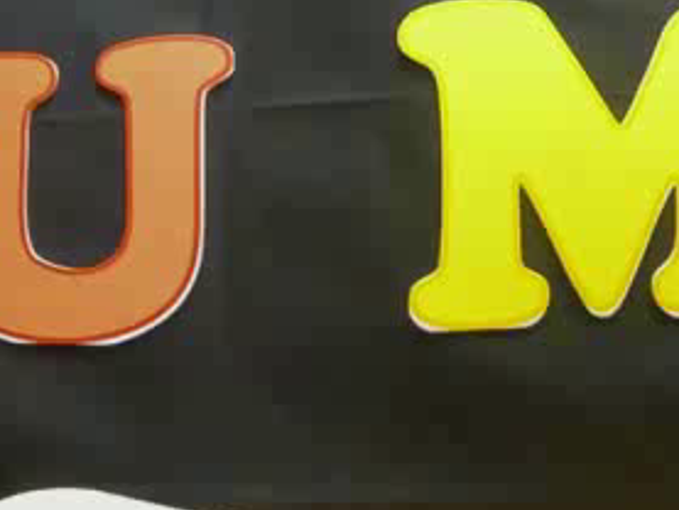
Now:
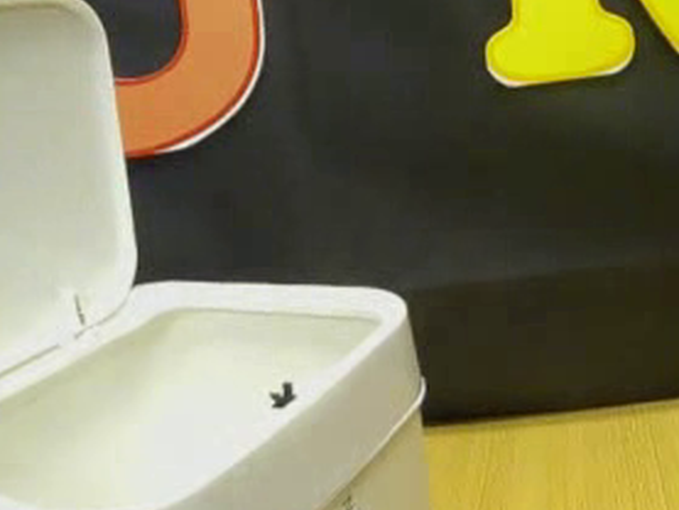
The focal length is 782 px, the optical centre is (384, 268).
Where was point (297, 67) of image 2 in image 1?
[230, 283]
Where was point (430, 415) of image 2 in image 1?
out of view
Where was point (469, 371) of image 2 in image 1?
out of view
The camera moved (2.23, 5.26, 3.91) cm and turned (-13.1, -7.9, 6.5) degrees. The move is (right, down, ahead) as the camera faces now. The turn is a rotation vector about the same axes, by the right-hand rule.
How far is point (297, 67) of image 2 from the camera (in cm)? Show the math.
Same point in image 1: (230, 283)
Lens distortion: too large to triangulate
Depth ≈ 58.7 cm
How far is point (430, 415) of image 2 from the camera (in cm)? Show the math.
Same point in image 1: out of view, so can't triangulate
Depth ≈ 71.7 cm
